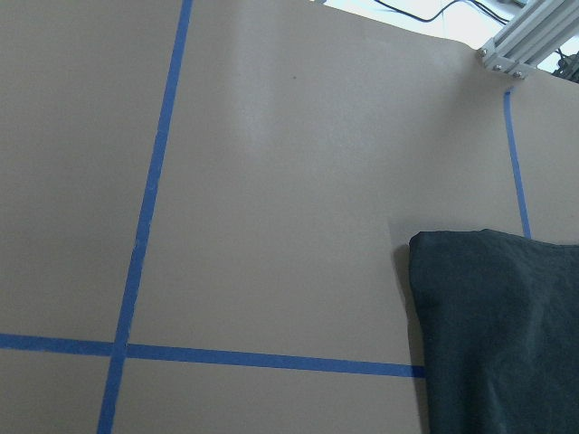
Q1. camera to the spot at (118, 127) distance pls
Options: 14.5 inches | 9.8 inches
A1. 14.5 inches

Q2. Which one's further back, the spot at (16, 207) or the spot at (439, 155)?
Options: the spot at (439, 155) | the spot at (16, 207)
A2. the spot at (439, 155)

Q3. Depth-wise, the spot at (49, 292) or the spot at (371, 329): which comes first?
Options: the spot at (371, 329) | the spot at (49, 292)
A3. the spot at (49, 292)

